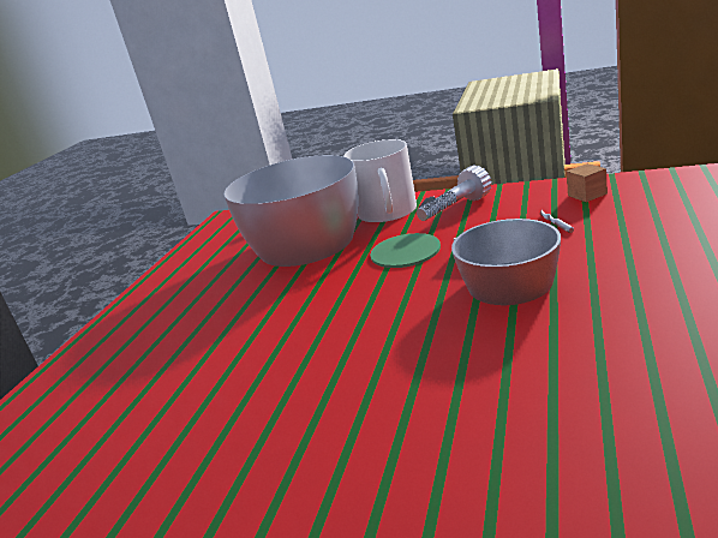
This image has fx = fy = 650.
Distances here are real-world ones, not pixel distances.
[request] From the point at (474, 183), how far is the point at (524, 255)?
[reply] ~21.8cm.
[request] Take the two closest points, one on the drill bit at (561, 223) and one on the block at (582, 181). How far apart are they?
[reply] ~6.2cm.
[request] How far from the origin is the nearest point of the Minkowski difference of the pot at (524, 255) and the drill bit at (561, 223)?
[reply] ~8.2cm.
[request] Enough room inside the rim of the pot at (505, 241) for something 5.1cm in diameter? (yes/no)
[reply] Yes.
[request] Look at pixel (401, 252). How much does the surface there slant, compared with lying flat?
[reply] ~0 degrees.
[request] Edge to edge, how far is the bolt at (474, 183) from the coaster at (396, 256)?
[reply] ~1.9cm.
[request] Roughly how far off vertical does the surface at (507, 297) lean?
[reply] ~16 degrees.
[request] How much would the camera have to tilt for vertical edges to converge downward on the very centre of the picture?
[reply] ~64 degrees.
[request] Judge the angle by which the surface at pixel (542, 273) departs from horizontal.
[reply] ~78 degrees.
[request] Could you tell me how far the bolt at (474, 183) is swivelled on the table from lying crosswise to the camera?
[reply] ~44 degrees.
